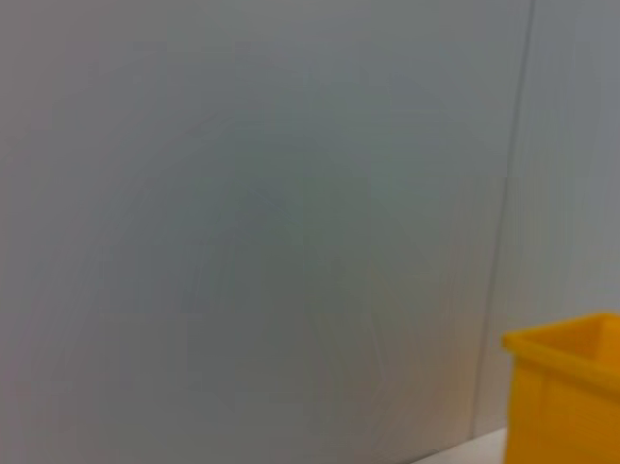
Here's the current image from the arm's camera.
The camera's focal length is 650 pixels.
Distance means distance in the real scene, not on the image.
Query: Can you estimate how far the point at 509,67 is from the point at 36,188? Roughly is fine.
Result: Around 36 cm.
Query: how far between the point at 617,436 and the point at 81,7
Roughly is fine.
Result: Around 37 cm.
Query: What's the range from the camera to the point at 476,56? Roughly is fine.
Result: Around 47 cm.
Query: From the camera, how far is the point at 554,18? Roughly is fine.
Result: Around 52 cm.
